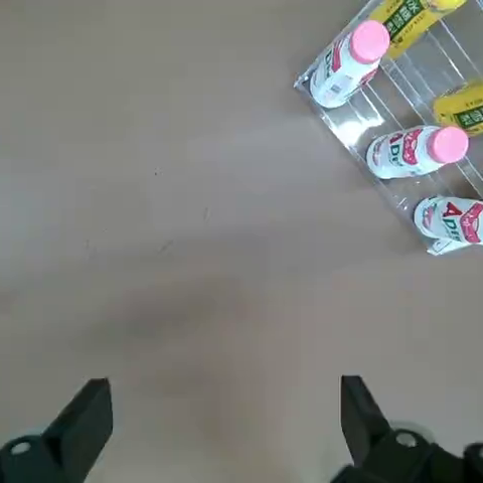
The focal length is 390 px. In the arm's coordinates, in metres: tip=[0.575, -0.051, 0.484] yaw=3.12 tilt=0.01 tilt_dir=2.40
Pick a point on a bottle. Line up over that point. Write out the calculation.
Bottle: at (348, 64)
Going straight down, the gripper lands at: (243, 240)
Error right in the picture ≈ 0.121 m
Error up in the picture ≈ 0.215 m
Picture right, in the arm's axes = (cos(yaw), sin(yaw)) = (cos(3.12), sin(3.12)) = (-1.000, 0.022)
Picture up, in the arm's axes = (-sin(yaw), cos(yaw)) = (-0.022, -1.000)
Move = error right × picture right + error up × picture up = 0.121 × (-1.000, 0.022) + 0.215 × (-0.022, -1.000) = (-0.126, -0.212) m
Goal = tip + move = (0.575, -0.051) + (-0.126, -0.212) = (0.449, -0.263) m
Length of the move = √((-0.126)² + (-0.212)²) = 0.247 m
Lined up before the move (within 0.02 m)? 0.247 ≥ 0.02, so no
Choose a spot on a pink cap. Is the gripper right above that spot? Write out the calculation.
Pink cap: at (368, 39)
Going straight down, the gripper lands at: (243, 240)
Error right in the picture ≈ 0.134 m
Error up in the picture ≈ 0.231 m
Picture right, in the arm's axes = (cos(yaw), sin(yaw)) = (cos(3.12), sin(3.12)) = (-1.000, 0.022)
Picture up, in the arm's axes = (-sin(yaw), cos(yaw)) = (-0.022, -1.000)
Move = error right × picture right + error up × picture up = 0.134 × (-1.000, 0.022) + 0.231 × (-0.022, -1.000) = (-0.139, -0.228) m
Goal = tip + move = (0.575, -0.051) + (-0.139, -0.228) = (0.436, -0.279) m
Length of the move = √((-0.139)² + (-0.228)²) = 0.267 m
Lined up (within 0.02 m)? 0.267 ≥ 0.02, so no
